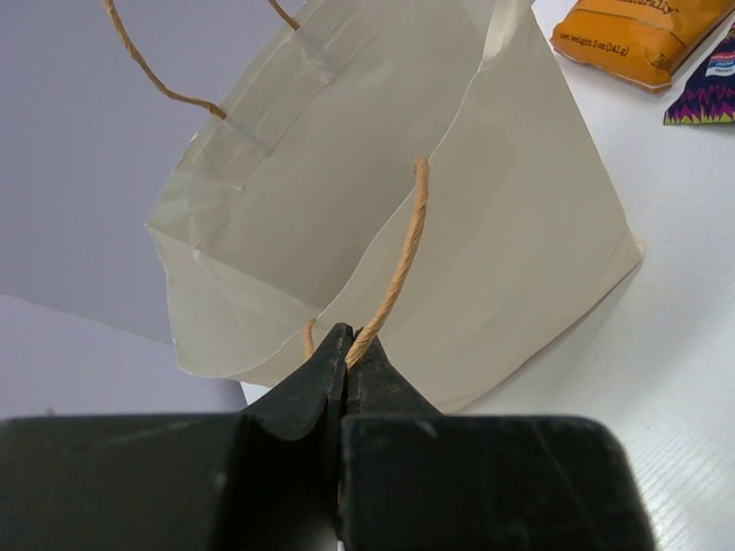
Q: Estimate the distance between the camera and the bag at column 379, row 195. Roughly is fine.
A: 38 centimeters.
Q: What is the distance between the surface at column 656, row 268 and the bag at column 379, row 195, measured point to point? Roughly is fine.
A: 24 centimeters.
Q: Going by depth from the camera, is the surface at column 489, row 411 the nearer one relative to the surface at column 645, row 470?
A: No.
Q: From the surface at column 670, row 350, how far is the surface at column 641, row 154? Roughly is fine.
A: 20 centimeters.
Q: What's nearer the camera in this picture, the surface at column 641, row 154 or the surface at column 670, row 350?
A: The surface at column 670, row 350.
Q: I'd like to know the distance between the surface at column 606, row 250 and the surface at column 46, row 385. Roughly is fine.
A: 56 centimeters.
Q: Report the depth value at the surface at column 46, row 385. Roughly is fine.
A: 48 centimeters.
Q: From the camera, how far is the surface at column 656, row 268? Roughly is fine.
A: 38 centimeters.
